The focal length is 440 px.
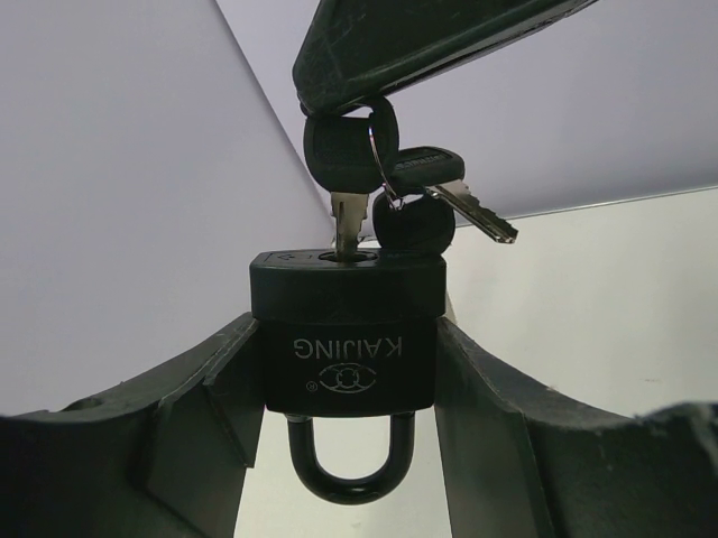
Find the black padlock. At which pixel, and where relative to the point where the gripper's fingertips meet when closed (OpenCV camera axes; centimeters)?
(348, 348), offset (0.0, 0.5, -2.7)

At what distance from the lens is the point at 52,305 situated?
458 mm

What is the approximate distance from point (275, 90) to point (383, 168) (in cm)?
71.4

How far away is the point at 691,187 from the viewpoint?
23.88 inches

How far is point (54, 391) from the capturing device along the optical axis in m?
0.45

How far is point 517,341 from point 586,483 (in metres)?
0.45

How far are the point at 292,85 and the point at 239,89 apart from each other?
0.286 ft

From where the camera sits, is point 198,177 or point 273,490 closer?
point 273,490

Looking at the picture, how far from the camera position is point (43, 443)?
4.6cm

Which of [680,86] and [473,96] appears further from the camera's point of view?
[473,96]

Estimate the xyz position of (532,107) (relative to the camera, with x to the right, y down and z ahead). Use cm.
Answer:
(23.9, -23.6, 61.9)

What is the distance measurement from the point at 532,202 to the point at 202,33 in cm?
58.0

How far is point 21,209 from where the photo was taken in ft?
1.46

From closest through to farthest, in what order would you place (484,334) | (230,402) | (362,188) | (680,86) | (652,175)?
(230,402)
(362,188)
(484,334)
(680,86)
(652,175)

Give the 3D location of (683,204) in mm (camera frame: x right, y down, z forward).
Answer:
(394, -85, 534)

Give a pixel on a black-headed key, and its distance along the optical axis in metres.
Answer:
(349, 168), 0.123 metres

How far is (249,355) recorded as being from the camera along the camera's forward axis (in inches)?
4.69

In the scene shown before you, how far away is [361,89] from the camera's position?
10.9 centimetres

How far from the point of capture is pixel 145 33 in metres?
0.58
